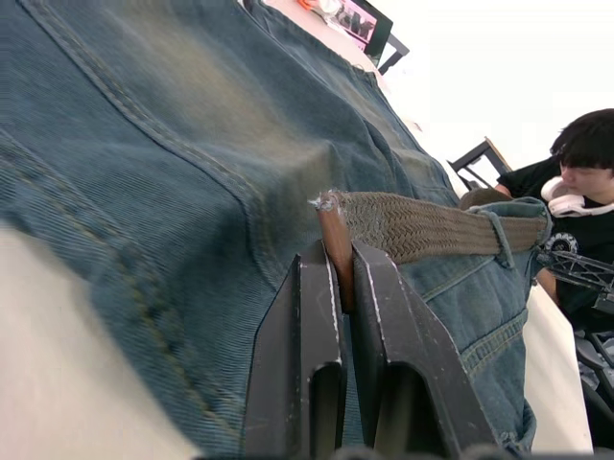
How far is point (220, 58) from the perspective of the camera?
0.257 metres

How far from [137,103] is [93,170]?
5.6 centimetres

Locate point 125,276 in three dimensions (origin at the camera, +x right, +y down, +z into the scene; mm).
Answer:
(-49, 13, 102)

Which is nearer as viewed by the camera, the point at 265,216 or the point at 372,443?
the point at 372,443

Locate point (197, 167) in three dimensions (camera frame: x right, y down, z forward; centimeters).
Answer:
(-4.5, -2.5, 15.3)

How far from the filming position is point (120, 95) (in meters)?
0.159

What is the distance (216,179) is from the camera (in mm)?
154

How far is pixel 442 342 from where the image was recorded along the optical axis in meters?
0.064

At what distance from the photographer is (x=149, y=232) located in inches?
4.52

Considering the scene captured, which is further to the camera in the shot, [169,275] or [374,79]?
[374,79]

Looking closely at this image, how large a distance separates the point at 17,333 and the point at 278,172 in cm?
12.8

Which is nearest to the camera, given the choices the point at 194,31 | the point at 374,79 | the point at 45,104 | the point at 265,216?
the point at 45,104

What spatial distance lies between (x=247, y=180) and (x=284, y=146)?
82mm

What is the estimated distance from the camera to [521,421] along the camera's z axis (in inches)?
9.47

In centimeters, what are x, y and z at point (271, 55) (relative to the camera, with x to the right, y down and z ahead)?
(-3.0, -14.6, 31.6)

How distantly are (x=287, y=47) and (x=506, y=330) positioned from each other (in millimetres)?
334

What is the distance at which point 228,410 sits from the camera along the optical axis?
0.357 feet

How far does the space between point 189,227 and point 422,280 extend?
0.129 m

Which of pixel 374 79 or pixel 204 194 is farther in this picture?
pixel 374 79

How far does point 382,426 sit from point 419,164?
42.3 cm

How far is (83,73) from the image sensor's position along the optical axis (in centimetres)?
15.2

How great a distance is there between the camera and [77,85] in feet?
0.476

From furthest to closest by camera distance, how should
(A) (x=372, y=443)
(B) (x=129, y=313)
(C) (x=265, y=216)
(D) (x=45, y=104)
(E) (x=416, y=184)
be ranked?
(E) (x=416, y=184) > (C) (x=265, y=216) > (D) (x=45, y=104) > (B) (x=129, y=313) > (A) (x=372, y=443)
